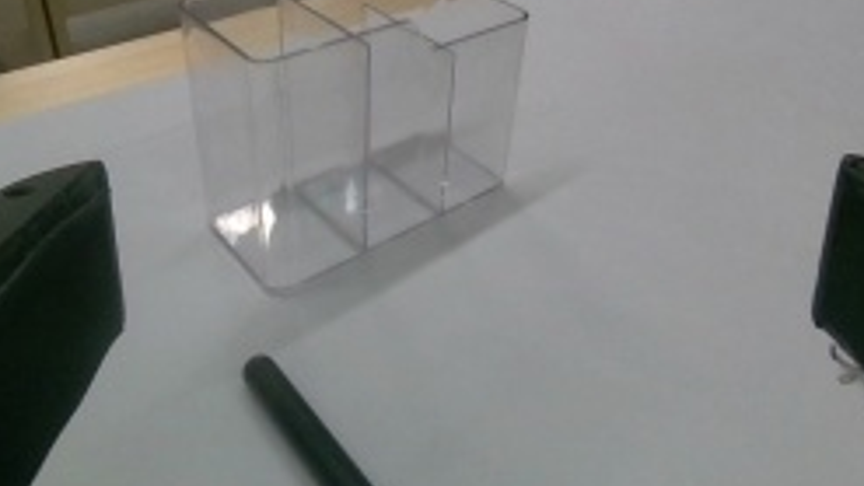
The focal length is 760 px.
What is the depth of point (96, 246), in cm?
8.3
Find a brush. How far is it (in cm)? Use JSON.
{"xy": [327, 456], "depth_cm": 22.2}
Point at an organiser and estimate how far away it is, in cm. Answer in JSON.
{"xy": [358, 127], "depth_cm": 27.3}
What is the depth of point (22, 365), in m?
0.069
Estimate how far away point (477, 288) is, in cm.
29.7
